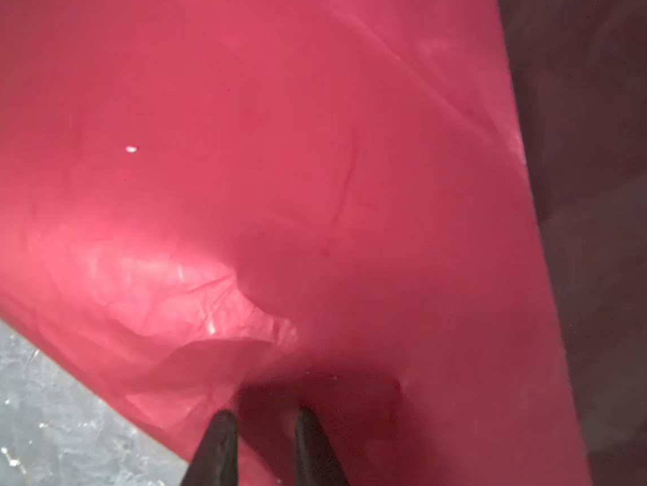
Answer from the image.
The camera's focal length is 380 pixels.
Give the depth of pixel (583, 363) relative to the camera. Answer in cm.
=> 11.5 centimeters
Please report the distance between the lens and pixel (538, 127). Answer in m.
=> 0.108 meters
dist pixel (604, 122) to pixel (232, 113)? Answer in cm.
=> 9.5 centimeters
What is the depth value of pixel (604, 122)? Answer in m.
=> 0.108 meters
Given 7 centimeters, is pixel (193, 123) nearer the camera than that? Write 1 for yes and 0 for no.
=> 0
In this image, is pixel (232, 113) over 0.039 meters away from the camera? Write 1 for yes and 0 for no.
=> 1
